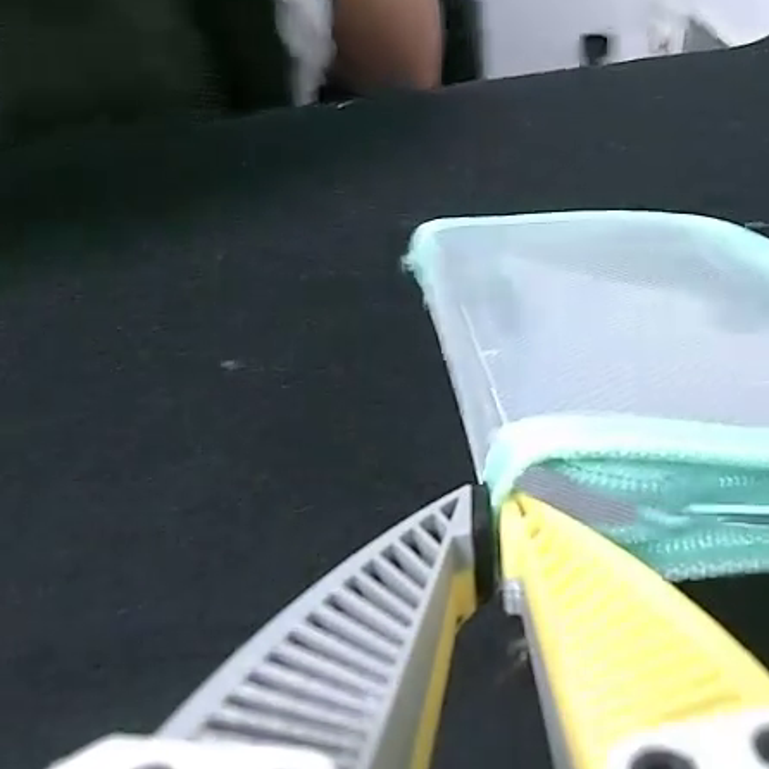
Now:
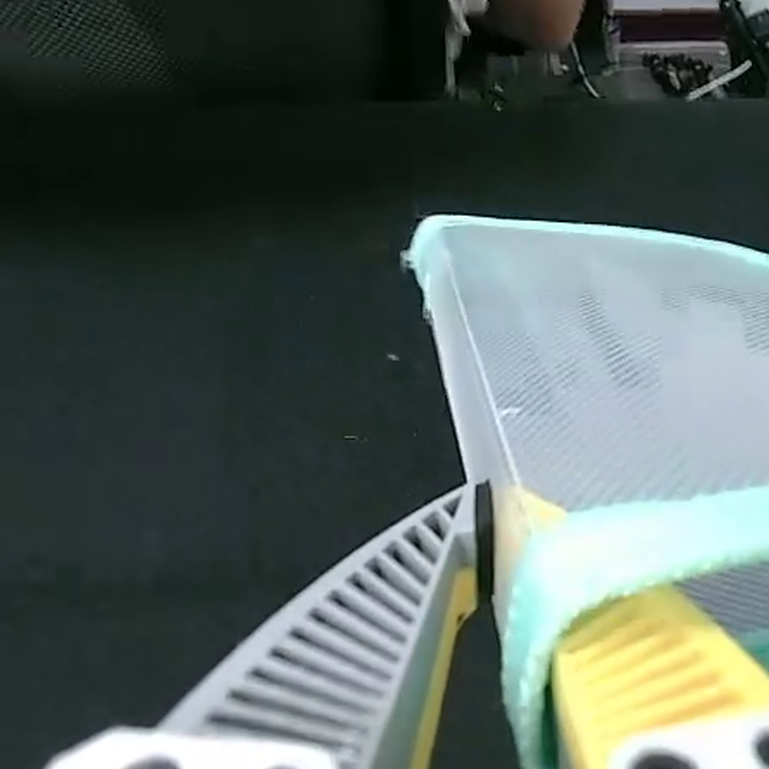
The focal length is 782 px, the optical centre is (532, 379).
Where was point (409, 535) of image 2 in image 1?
on the gripper
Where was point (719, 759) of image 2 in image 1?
on the gripper
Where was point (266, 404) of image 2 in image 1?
[103, 410]
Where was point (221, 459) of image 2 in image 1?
[38, 485]
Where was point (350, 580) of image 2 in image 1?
on the gripper
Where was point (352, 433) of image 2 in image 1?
[220, 430]
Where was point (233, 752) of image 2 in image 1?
on the gripper
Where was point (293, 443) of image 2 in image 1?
[140, 453]
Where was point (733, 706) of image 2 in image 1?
on the gripper
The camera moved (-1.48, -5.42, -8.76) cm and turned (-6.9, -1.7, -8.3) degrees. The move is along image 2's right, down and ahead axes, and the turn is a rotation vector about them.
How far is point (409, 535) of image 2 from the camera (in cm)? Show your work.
Match in image 1: it moves with the camera, so can't triangulate
Estimated depth ≈ 11.6 cm
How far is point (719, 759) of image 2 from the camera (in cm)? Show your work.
Match in image 1: it moves with the camera, so can't triangulate
Estimated depth ≈ 7.3 cm
